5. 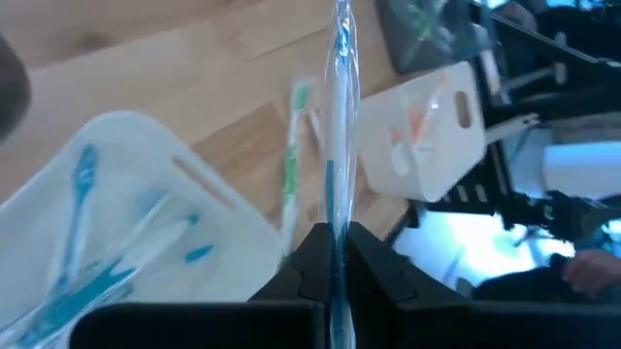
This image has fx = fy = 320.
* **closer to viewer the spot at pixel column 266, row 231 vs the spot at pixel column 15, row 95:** The spot at pixel column 15, row 95
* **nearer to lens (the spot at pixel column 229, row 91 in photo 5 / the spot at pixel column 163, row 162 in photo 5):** The spot at pixel column 163, row 162 in photo 5
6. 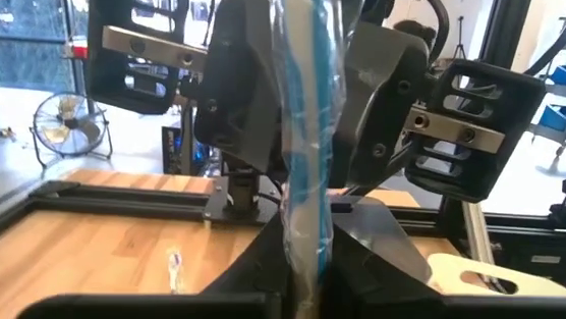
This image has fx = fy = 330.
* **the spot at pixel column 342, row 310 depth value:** 7 cm
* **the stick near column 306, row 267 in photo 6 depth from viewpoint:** 7 cm
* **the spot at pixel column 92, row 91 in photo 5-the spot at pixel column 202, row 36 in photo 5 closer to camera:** The spot at pixel column 92, row 91 in photo 5
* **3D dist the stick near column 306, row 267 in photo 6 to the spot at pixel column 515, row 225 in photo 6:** 69 cm
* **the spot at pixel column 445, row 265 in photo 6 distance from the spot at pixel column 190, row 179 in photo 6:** 52 cm
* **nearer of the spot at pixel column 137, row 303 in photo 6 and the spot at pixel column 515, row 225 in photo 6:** The spot at pixel column 137, row 303 in photo 6
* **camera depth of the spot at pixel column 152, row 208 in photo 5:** 24 cm
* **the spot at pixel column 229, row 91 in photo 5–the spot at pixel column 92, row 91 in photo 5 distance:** 11 cm
